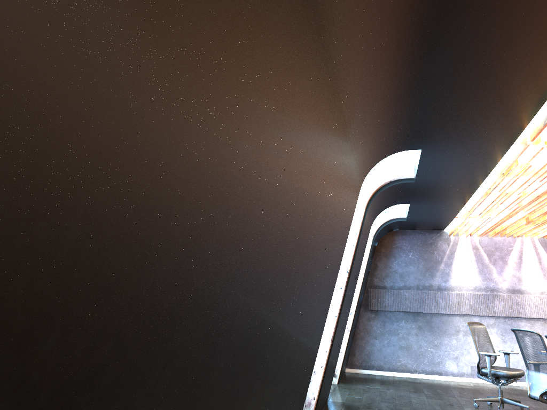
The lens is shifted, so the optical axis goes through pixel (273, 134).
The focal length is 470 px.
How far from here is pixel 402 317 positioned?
33.6 ft

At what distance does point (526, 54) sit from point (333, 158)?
4.70ft

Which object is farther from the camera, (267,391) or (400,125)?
(400,125)

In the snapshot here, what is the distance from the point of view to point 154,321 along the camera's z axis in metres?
1.19

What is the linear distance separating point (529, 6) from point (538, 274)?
922 centimetres

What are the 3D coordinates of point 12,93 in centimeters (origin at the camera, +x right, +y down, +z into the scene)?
(-36, -6, 65)

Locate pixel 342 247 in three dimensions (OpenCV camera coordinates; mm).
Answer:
(685, 1121, 4637)

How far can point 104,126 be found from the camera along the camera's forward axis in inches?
33.3

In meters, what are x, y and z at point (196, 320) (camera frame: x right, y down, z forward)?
(-0.24, 0.58, 1.46)

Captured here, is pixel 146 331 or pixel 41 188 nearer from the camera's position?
pixel 41 188

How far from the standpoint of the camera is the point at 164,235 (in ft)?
3.75

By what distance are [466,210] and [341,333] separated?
2.92 m

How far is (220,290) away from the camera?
1.61 metres

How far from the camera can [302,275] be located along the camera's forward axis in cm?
294

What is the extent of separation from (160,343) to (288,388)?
2.53 meters

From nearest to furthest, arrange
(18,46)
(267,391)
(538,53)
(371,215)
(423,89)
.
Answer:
(18,46), (267,391), (538,53), (423,89), (371,215)

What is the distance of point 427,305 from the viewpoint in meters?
10.2

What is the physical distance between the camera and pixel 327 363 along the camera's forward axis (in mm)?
5881

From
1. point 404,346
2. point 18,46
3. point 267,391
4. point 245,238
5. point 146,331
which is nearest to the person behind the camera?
point 18,46

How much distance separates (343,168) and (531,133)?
1.92 meters

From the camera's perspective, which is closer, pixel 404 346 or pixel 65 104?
pixel 65 104

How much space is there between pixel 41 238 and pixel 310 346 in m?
3.70

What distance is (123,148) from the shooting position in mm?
913
